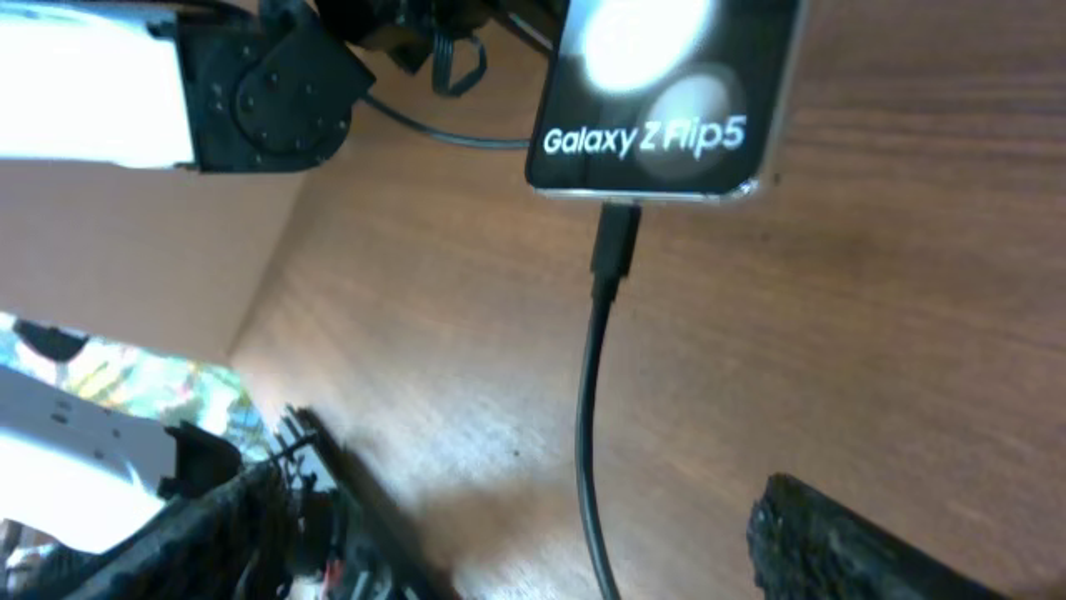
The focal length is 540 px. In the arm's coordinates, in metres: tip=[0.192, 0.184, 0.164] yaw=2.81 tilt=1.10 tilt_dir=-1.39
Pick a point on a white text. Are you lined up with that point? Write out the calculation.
White text: at (660, 137)
Where the gripper would land if it went straight down: (845, 536)
Offset right in the picture ≈ 0.025 m, after correcting for the viewing angle (in raw pixels, the point is left of the landing spot)
Offset up in the picture ≈ 0.078 m
Picture right, in the arm's axes = (cos(yaw), sin(yaw)) = (cos(2.81), sin(2.81)) = (-0.946, 0.326)
Picture up, in the arm's axes = (-sin(yaw), cos(yaw)) = (-0.326, -0.946)
Move = offset right * picture right + offset up * picture up = 0.025 * (-0.946, 0.326) + 0.078 * (-0.326, -0.946) = (-0.049, -0.066) m
Goal = tip + move = (0.192, 0.184) + (-0.049, -0.066) = (0.143, 0.118) m
Distance to move = sqrt((-0.049)^2 + (-0.066)^2) = 0.082 m
Lined up (within 0.02 m)? 0.082 >= 0.02, so no
